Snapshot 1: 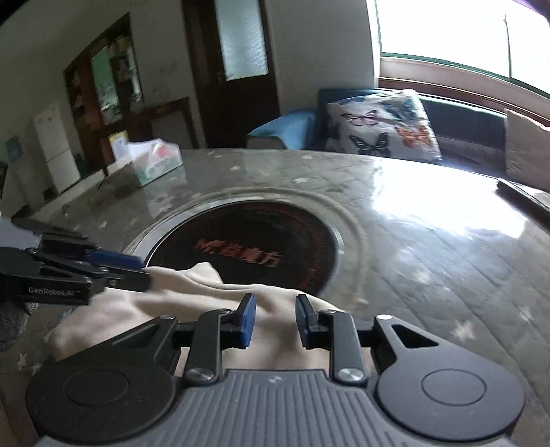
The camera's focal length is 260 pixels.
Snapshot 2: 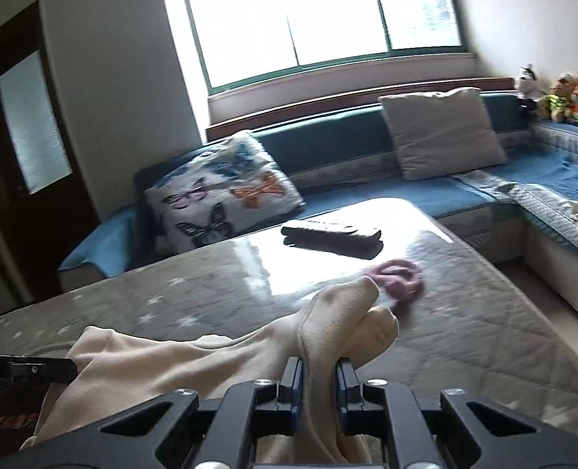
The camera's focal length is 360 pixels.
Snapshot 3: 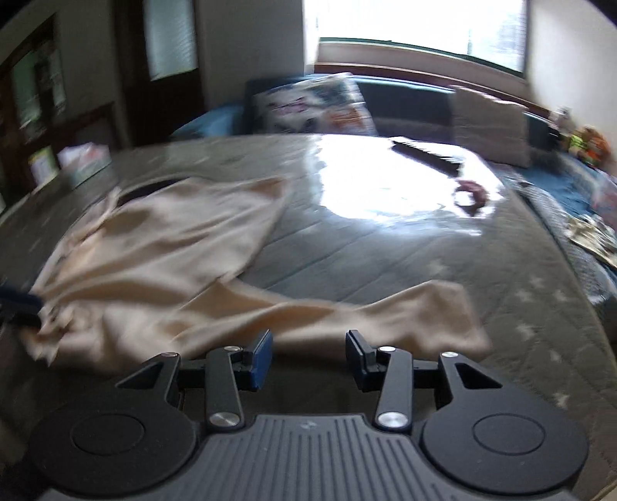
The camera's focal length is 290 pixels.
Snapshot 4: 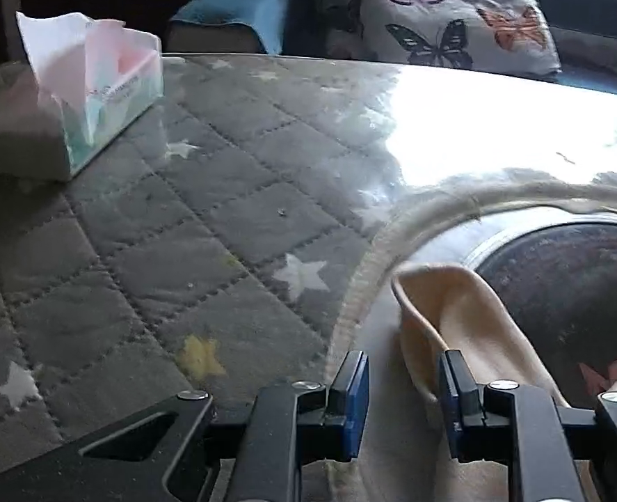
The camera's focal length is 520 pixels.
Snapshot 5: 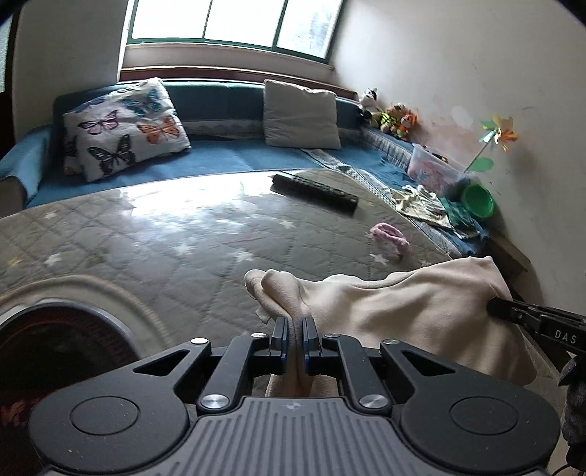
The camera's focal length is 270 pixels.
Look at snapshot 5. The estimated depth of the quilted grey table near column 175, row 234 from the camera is 32 centimeters.
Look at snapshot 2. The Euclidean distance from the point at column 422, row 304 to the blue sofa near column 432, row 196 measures 123 centimeters.
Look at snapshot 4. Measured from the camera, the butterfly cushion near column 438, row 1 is 124 centimeters away.
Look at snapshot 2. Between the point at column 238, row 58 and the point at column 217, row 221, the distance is 152 centimeters.
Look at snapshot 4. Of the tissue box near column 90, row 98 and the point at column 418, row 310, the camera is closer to the point at column 418, row 310.
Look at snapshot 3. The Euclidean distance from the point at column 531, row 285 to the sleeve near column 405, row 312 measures 18 centimeters.
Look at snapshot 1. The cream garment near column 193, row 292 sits 19 centimeters from the camera.
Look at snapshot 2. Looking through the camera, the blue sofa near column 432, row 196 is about 142 centimeters away.
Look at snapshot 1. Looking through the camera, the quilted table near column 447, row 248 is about 24 centimeters away.
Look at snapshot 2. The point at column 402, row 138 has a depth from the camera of 171 centimeters.
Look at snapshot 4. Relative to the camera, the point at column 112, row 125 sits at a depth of 31 centimeters.
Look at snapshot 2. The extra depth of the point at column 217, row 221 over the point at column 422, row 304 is 117 centimeters.
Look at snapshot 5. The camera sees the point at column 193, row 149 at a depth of 134 centimeters.
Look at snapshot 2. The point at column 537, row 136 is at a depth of 164 centimeters.
